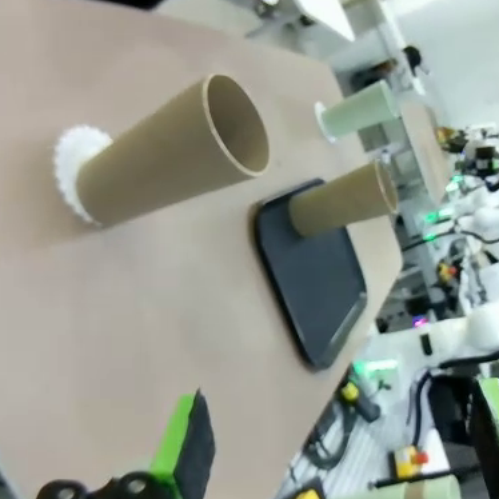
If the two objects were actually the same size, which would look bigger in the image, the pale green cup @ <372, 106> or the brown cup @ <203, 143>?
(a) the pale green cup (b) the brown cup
b
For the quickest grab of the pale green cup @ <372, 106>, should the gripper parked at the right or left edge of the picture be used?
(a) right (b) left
a
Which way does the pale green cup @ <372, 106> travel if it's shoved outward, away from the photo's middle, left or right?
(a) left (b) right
b
